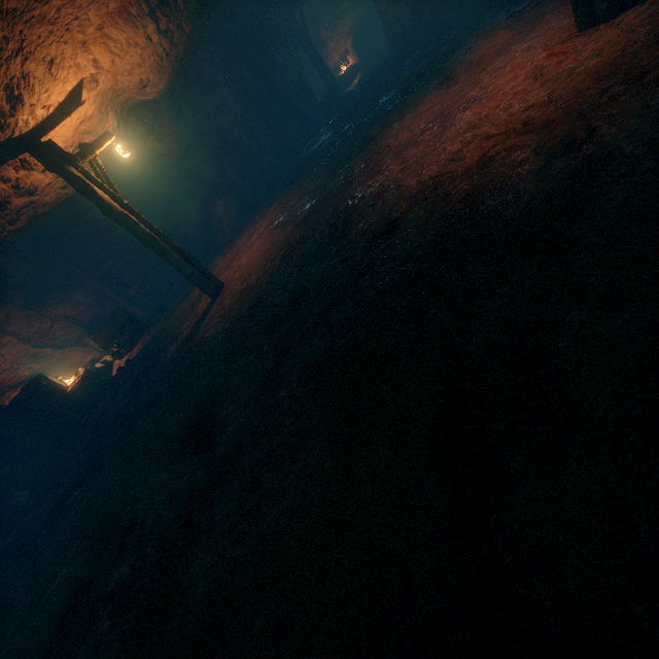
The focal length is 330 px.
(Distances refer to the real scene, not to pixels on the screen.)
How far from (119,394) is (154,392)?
295cm

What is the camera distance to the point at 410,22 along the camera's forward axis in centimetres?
1126

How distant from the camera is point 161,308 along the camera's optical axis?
42.4 ft

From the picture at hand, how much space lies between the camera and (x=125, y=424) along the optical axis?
6.71 meters

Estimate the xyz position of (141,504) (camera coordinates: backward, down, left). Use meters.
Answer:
(-4.53, 2.40, 2.58)

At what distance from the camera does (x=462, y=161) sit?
185 inches

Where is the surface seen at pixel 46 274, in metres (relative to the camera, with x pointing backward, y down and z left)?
(-13.57, -2.27, 11.64)

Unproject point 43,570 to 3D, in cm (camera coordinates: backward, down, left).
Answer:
(-537, 393, 465)

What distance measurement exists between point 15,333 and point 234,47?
14.3m

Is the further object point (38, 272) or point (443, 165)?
point (38, 272)

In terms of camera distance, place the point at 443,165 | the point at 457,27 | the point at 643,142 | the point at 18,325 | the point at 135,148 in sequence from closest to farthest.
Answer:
the point at 643,142, the point at 443,165, the point at 457,27, the point at 135,148, the point at 18,325

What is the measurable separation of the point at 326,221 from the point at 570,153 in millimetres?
4216

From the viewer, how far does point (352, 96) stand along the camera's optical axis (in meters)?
15.8

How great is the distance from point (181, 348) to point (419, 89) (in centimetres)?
904

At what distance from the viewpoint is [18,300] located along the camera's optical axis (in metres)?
12.9

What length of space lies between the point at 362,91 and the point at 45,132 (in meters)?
12.3

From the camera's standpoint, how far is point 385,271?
13.5ft

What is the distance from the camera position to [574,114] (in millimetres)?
3719

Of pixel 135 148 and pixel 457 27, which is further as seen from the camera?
pixel 135 148

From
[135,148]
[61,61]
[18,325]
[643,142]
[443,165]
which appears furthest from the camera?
[18,325]

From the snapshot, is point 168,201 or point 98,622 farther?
point 168,201

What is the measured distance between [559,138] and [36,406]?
13.5 meters

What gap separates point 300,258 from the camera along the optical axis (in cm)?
650
